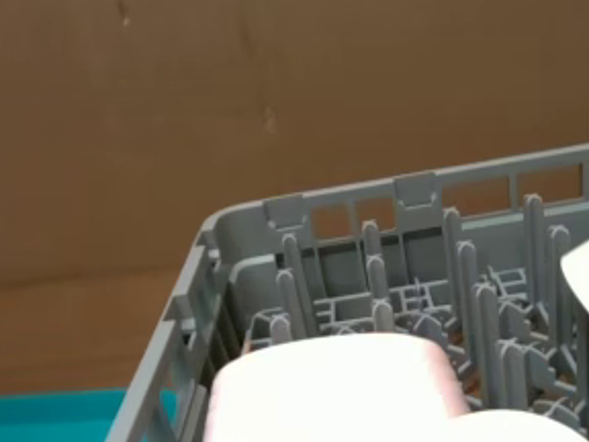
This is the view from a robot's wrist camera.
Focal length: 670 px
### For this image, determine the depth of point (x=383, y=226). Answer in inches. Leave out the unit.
19.0

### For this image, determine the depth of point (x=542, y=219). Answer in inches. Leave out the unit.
17.4

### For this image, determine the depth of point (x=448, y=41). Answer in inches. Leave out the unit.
21.5

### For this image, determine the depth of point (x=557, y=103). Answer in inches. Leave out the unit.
21.6

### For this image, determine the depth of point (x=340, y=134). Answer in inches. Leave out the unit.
23.1

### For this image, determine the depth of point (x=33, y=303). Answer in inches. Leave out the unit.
25.7

